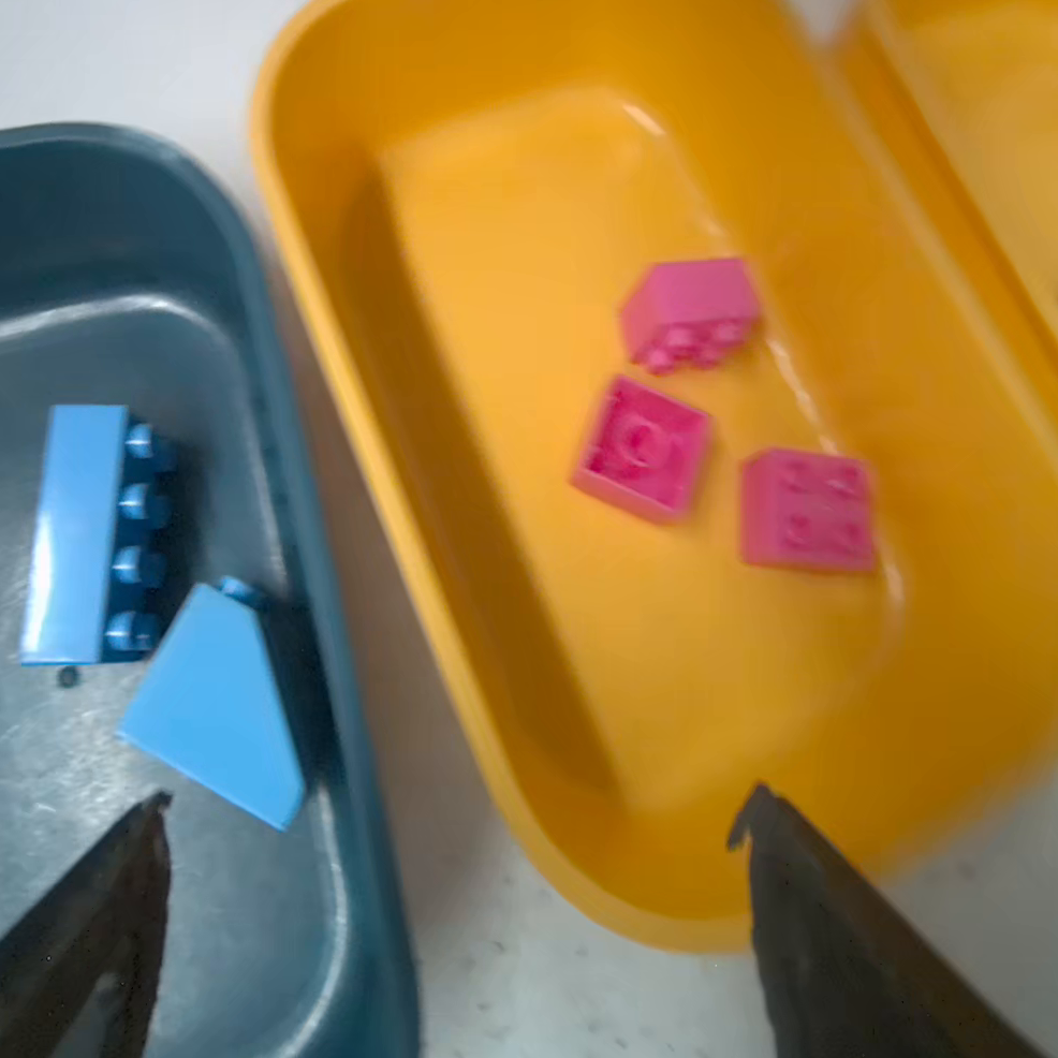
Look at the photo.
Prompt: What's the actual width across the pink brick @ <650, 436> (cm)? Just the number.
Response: 3.4

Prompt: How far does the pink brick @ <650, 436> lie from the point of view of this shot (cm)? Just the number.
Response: 22.0

